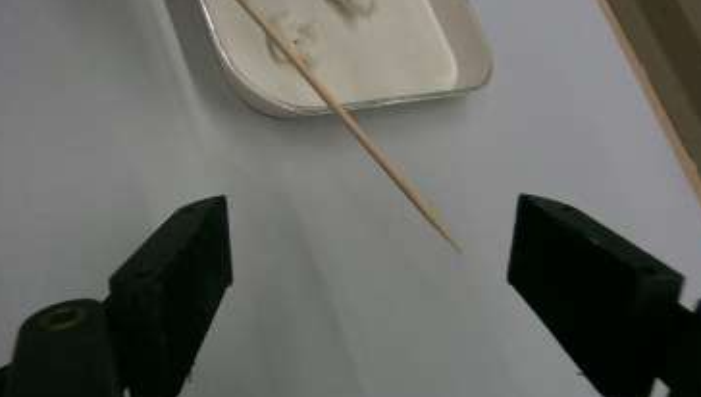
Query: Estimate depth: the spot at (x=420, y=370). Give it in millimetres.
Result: I'd estimate 159 millimetres.
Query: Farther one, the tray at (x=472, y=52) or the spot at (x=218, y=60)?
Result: The more distant is the tray at (x=472, y=52).
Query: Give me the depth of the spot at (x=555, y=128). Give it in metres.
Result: 0.270 metres.
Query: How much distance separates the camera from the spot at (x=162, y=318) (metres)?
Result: Around 0.060 metres.
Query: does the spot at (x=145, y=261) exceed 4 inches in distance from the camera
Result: nope
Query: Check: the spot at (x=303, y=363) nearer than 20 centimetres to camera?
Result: yep
